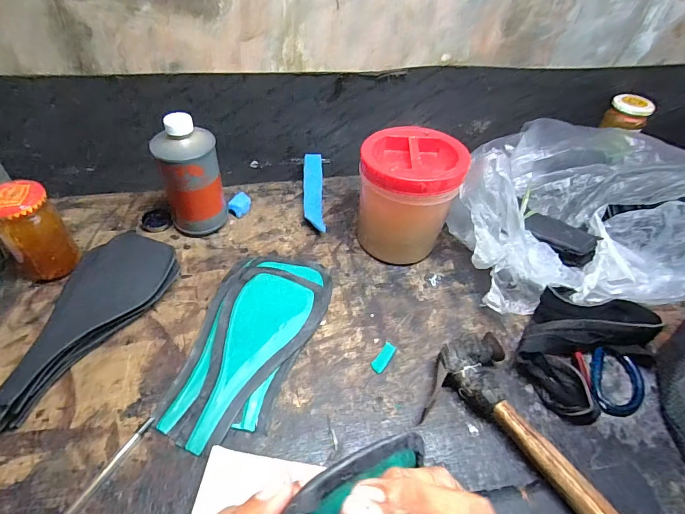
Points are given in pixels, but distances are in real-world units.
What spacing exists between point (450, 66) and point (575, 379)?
1.516 ft

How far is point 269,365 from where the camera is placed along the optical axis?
0.41 metres

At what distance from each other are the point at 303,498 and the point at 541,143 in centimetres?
62.1

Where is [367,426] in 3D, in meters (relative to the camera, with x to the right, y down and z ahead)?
(0.024, 0.164, 0.380)

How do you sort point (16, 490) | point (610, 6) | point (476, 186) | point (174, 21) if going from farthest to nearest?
point (610, 6) > point (174, 21) > point (476, 186) > point (16, 490)

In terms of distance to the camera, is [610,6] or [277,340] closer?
[277,340]

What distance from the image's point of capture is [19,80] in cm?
50.5

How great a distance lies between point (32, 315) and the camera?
43.3cm

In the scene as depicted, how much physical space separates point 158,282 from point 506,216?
15.86 inches

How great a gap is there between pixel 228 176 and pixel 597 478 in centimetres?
62.3

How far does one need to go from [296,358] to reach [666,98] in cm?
76.0

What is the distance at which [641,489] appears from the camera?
36.1cm

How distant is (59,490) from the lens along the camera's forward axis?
322 millimetres

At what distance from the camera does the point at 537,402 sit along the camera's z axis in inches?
16.09

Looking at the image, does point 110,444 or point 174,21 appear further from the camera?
point 174,21

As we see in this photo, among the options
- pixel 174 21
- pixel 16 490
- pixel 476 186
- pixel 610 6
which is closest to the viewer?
pixel 16 490

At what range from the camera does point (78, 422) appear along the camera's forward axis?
1.179 ft

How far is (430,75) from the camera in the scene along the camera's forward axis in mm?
600

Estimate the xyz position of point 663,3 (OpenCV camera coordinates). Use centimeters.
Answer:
(46.5, -36.7, 58.5)

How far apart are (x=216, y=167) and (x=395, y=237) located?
0.24 metres

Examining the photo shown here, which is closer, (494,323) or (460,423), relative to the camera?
(460,423)

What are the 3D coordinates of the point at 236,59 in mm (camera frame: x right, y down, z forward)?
(-146, -270, 536)

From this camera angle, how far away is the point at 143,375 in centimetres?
39.6
